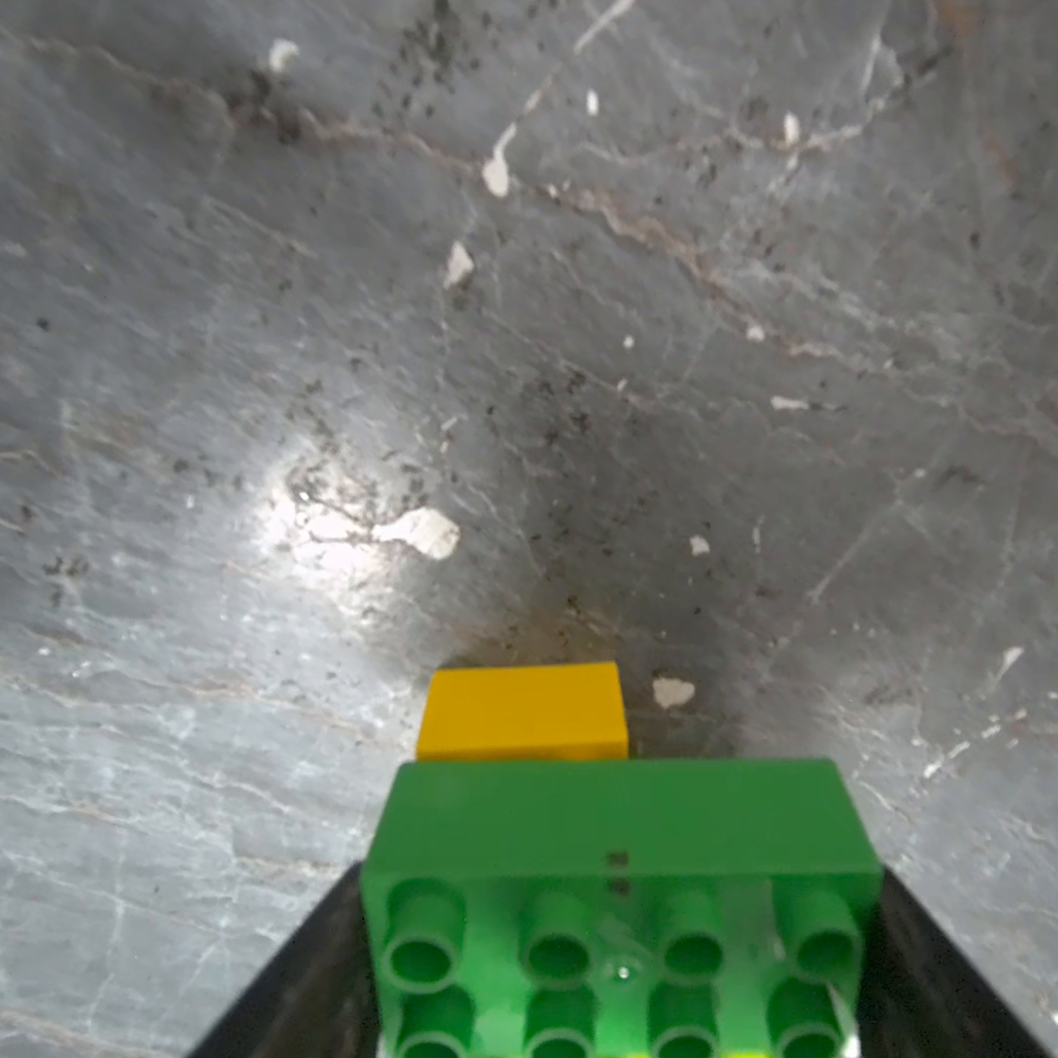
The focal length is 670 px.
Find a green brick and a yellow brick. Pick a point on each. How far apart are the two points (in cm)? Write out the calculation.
Green brick: pixel (617, 815), depth ≈ 9.8 cm
Yellow brick: pixel (522, 710), depth ≈ 11.2 cm
Gap in the image plane ≈ 1.9 cm
Depth gap = 11.2 − 9.8 = 1.4 cm
Total distance = √(gap in the image plane² + depth gap²) = √(1.9² + 1.4²) = 2.4 cm
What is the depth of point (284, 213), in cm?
8.9
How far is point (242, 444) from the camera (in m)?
0.100
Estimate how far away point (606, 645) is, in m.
0.118
